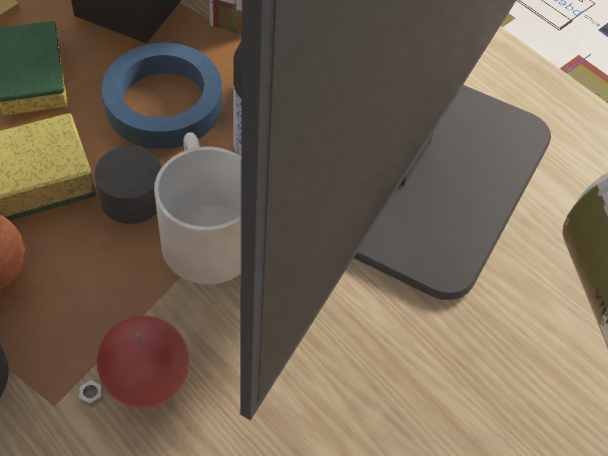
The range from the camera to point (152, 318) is 26 inches.
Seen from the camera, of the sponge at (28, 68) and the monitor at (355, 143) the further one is the sponge.
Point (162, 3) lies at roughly 35 inches from the camera.
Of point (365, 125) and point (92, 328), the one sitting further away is point (92, 328).
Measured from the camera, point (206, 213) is 31 inches away.
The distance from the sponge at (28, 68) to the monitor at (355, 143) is 17 inches.
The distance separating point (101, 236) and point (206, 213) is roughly 4 inches.
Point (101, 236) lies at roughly 30 inches from the camera.
